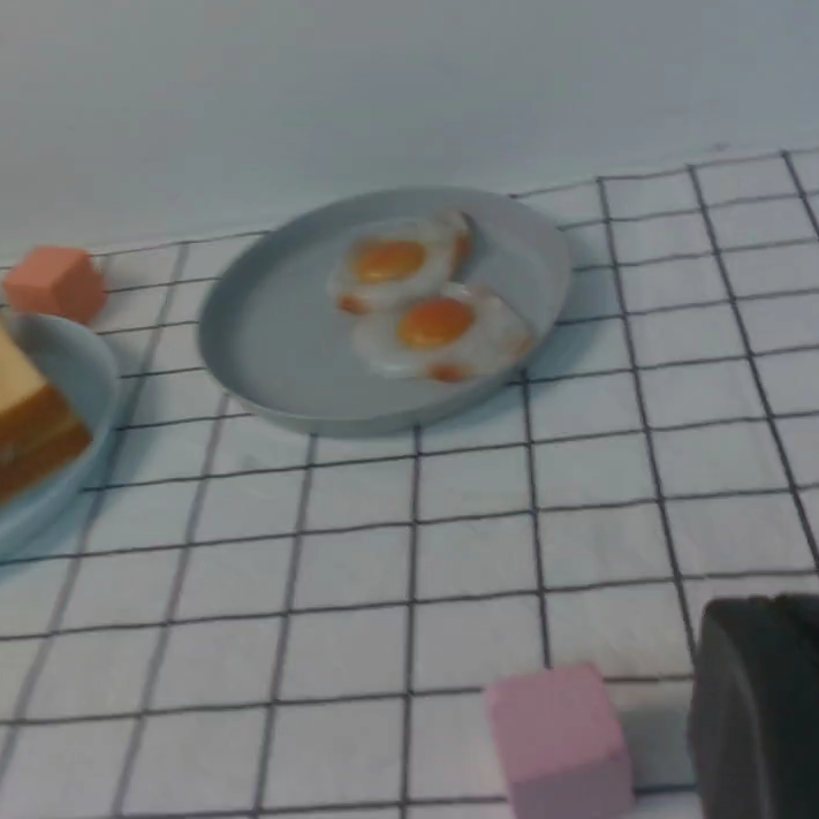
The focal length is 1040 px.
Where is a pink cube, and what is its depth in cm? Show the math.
Pixel: (555, 725)
Endpoints: (501, 762), (621, 732)
Apparent size = sqrt((621 - 501)^2 + (762 - 732)^2) = 124 px
Actual size: about 3.5 cm
Distance from the camera = focal length * actual size / apparent size = 1040 * 3.5 / 124 = 29.4 cm
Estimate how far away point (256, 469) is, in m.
0.466
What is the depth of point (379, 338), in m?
0.500
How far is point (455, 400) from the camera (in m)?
0.454
